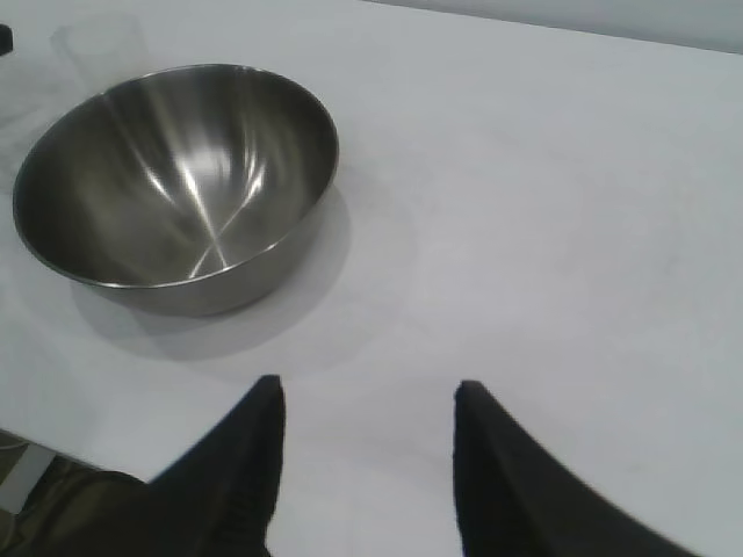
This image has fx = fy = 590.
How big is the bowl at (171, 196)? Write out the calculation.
Actual span ≈ 17.5 cm
Opposite edges: (41, 138), (315, 225)
Span in pixels = √((315 - 41)² + (225 - 138)²) = 287 px
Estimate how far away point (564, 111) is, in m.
0.488
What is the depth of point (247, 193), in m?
0.422
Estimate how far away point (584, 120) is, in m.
0.481
